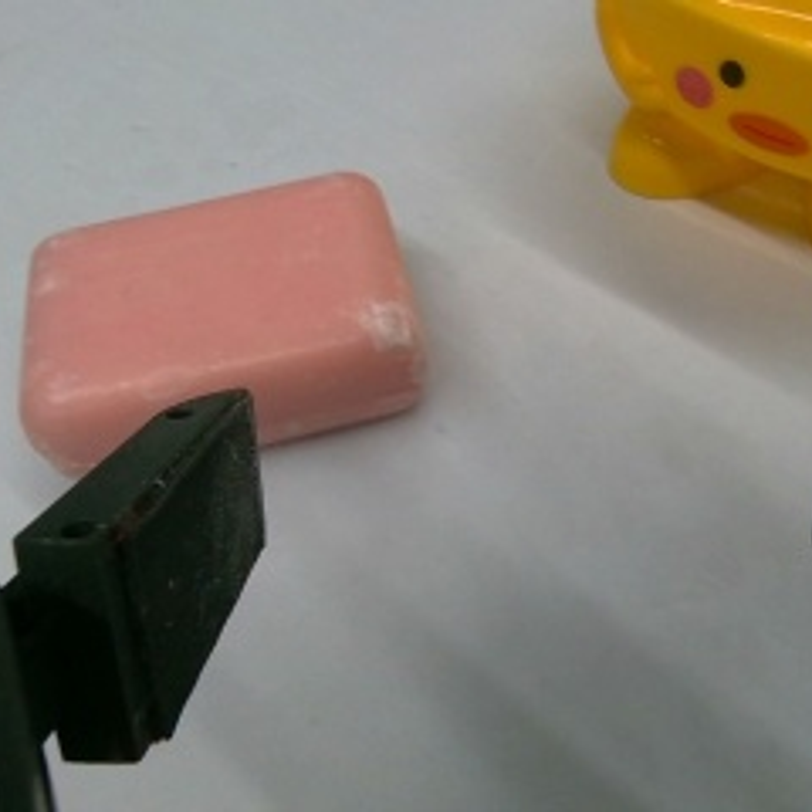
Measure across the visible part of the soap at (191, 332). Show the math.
Real span ≈ 7.5 cm
Endpoints: (21, 369), (411, 286)
Span in the image = sqrt((411 - 21)^2 + (369 - 286)^2) = 399 px
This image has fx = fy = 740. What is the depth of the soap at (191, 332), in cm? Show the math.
Distance = focal length * real span / span in the image = 740 * 7.5 / 399 = 13.9 cm
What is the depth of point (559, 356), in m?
0.17
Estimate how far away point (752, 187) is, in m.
0.19
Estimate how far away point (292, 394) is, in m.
0.14
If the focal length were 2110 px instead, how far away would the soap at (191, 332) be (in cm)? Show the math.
Distance = focal length * real span / span in the image = 2110 * 7.5 / 399 = 39.7 cm
